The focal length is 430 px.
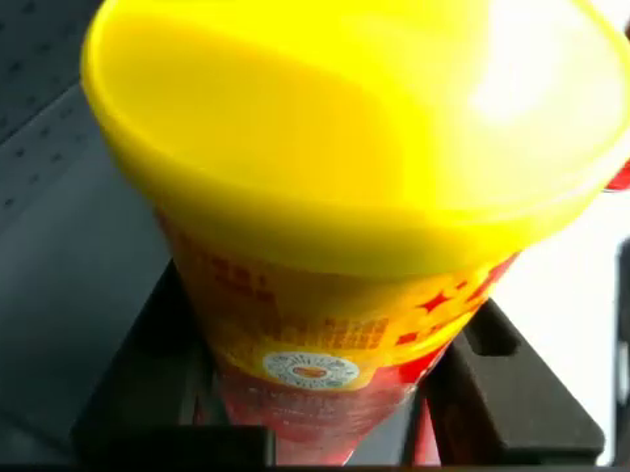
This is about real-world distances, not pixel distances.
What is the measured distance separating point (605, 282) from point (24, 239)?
1.975 feet

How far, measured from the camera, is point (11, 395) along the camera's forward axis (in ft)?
0.729

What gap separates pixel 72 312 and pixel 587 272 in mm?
545

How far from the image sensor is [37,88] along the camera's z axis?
29.8cm

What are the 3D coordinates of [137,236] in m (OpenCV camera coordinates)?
(-0.127, 0.001, 0.299)

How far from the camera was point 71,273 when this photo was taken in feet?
0.903

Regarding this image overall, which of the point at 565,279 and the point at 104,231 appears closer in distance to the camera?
the point at 104,231

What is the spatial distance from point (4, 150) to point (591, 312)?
0.583m

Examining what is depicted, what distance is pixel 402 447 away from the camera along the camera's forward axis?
22.7 cm

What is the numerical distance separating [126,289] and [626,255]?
55.8cm

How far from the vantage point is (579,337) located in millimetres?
483

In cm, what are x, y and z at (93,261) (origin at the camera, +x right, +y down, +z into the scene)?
(-15.0, 1.8, 28.2)

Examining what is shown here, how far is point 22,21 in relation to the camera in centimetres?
27.2

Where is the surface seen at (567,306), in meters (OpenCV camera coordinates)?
(0.271, 0.076, 0.491)

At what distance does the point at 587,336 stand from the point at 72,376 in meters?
0.497

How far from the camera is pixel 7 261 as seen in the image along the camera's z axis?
27.5cm

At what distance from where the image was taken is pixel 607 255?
1.851 ft

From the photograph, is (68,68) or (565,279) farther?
(565,279)

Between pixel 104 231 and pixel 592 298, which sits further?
pixel 592 298

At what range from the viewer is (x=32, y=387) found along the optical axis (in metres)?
0.226
